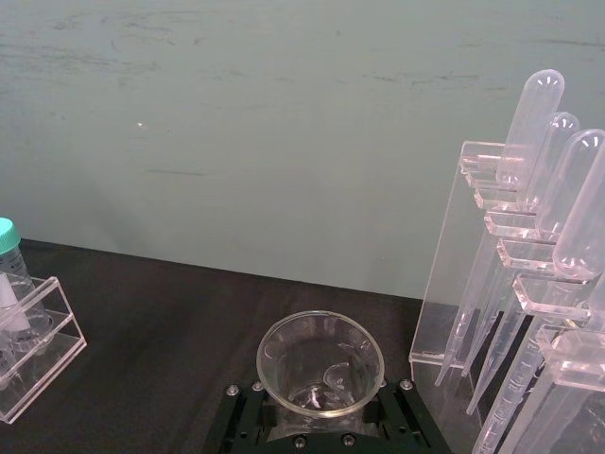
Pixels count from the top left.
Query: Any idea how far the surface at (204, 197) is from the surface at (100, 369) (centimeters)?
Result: Around 42.6 cm.
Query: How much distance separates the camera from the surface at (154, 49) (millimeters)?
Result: That's 553 mm.
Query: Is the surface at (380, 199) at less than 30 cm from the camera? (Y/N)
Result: N.
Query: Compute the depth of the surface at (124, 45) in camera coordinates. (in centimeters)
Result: Roughly 56.1 cm.
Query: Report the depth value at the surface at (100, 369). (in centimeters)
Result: That's 29.5 cm.
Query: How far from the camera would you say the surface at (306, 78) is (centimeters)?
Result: Somewhere near 52.3 cm.
